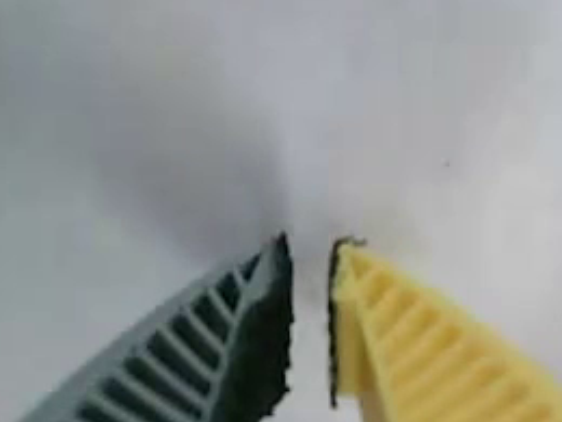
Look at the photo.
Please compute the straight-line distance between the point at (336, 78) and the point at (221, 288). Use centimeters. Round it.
3
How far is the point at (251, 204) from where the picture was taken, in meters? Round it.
0.14
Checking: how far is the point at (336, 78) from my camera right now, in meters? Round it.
0.13
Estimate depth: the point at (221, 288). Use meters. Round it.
0.12
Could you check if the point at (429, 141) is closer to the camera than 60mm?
no
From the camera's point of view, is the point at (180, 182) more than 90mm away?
yes
